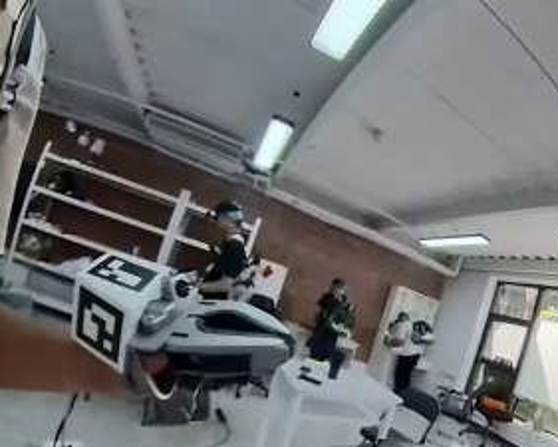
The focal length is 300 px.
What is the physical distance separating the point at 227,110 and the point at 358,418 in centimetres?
325.5

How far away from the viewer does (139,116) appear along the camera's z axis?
415.8 cm

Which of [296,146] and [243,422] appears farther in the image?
[296,146]

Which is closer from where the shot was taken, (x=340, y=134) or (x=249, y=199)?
(x=340, y=134)

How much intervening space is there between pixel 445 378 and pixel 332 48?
504.0 centimetres

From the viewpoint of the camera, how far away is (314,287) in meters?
4.781

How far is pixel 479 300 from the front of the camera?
13.796 ft

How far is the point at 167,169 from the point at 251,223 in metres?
1.457

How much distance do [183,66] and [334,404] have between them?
3226mm

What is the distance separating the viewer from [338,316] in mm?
3049

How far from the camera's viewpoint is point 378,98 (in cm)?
227.2

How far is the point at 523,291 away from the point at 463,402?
7.857 ft

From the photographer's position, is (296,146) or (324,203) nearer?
(296,146)

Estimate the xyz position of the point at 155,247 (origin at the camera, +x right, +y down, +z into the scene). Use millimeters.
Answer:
(-1657, 270, 4155)

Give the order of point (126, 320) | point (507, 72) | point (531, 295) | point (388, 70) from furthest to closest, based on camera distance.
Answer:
point (531, 295)
point (388, 70)
point (507, 72)
point (126, 320)

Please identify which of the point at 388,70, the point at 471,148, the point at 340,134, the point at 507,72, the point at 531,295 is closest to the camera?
the point at 507,72

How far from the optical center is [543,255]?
10.600 ft

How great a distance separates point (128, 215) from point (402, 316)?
174.59 inches

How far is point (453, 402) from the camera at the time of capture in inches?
106.93

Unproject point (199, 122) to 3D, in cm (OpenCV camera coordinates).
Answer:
(-102.2, -128.2, 400.4)

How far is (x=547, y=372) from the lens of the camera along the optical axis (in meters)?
2.692

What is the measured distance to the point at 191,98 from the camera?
137.25 inches

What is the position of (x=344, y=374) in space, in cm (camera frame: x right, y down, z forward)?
(44.0, 109.7, 197.3)
